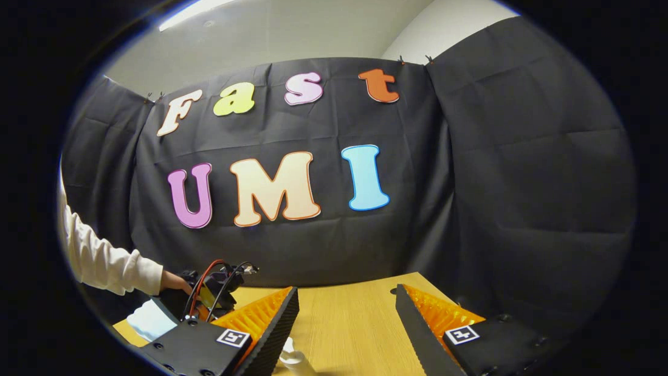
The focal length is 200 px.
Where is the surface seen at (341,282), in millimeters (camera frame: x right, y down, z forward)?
(26, 470, 768)

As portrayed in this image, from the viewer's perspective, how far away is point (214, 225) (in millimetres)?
744

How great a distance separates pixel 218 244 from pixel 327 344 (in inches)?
25.90

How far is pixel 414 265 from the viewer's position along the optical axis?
31.22 inches

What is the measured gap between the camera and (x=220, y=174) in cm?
78.4

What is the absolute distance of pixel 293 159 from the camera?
2.715 feet

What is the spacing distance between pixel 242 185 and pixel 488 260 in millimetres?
1151

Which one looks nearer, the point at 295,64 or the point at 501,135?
the point at 501,135

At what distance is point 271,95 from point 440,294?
4.223 feet

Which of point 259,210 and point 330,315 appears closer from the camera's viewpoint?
point 330,315

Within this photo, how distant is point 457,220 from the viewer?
0.800m

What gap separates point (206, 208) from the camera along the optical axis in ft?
2.413

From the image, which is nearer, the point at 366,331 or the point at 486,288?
the point at 366,331

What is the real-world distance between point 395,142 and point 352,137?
0.669 ft

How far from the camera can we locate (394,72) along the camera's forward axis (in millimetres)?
956

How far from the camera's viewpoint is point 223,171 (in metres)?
0.788

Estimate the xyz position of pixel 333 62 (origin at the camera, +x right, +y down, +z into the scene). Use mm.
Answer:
(-23, -868, 944)

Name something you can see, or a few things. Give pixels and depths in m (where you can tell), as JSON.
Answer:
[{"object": "suitcase", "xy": [151, 319]}, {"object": "small white bottle", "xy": [298, 365]}, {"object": "table", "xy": [348, 332], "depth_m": 0.425}, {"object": "pale sleeve", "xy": [104, 262]}]
